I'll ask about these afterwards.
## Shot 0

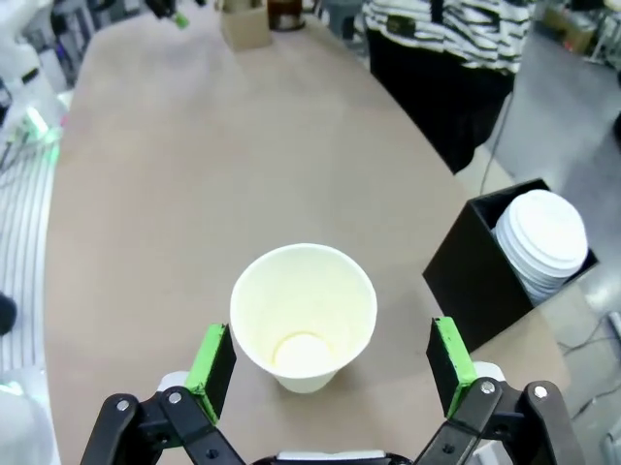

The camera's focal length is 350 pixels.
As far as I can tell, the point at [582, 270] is 26 centimeters from the camera.
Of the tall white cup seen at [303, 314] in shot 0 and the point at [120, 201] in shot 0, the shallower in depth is the tall white cup seen at [303, 314] in shot 0.
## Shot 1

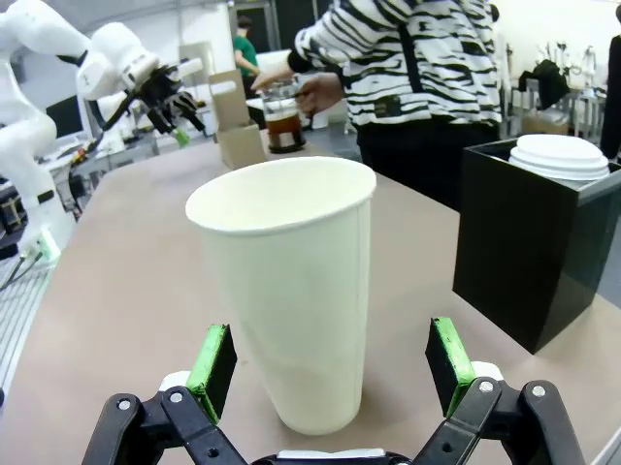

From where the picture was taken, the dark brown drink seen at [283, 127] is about 82 centimeters away.
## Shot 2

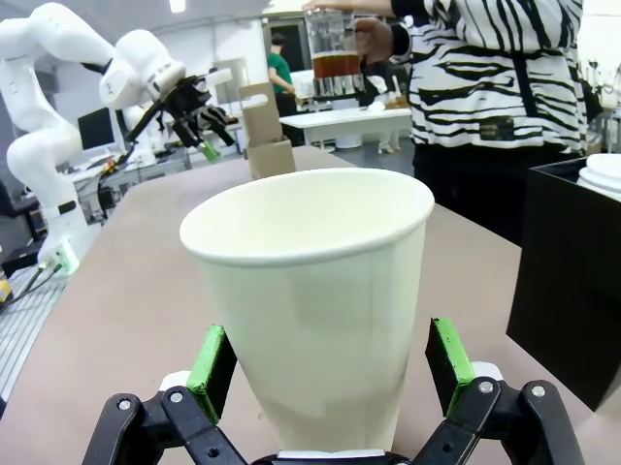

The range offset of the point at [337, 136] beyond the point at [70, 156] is 107 centimeters.
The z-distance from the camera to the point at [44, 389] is 25 centimeters.
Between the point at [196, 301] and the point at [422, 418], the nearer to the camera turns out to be the point at [422, 418].
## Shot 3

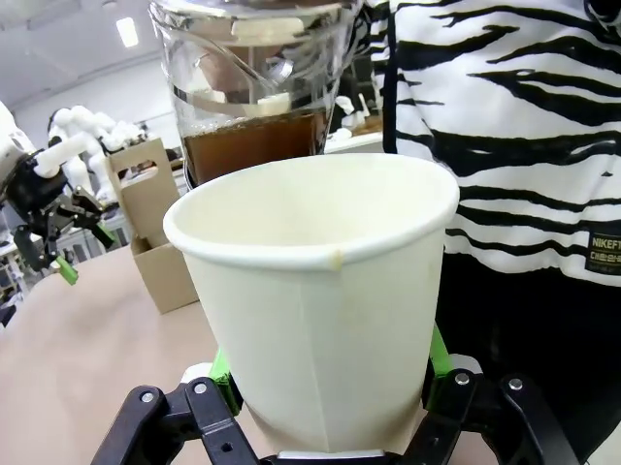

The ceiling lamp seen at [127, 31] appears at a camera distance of 336 centimeters.
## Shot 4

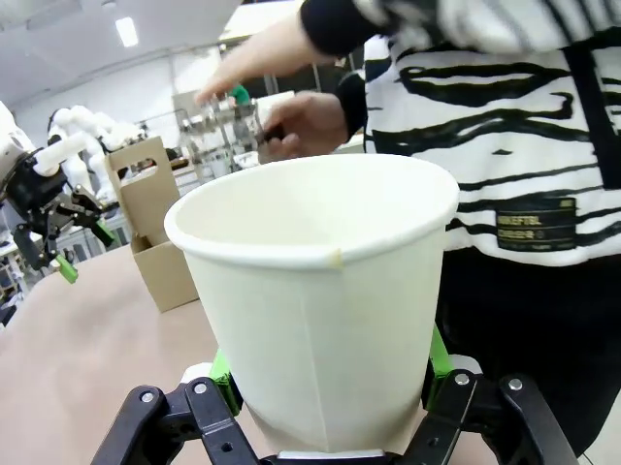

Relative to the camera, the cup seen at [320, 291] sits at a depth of 7 centimeters.
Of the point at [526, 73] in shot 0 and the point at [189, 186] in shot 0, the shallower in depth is the point at [189, 186] in shot 0.
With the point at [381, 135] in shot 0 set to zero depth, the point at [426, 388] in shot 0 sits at -19 centimeters.
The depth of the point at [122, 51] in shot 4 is 413 centimeters.
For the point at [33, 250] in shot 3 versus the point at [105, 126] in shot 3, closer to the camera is the point at [33, 250] in shot 3.
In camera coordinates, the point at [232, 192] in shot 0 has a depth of 46 centimeters.
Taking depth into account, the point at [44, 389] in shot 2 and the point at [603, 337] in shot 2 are 46 centimeters apart.
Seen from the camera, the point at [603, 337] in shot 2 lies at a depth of 16 centimeters.
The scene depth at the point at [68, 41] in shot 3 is 277 centimeters.
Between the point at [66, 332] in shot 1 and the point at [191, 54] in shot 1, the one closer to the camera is the point at [66, 332] in shot 1.
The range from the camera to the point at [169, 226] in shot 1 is 55 centimeters.
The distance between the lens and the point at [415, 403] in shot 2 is 22 centimeters.
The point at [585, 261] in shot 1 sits 22 centimeters from the camera.
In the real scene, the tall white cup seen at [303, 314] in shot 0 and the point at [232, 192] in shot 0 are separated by 22 centimeters, point to point.
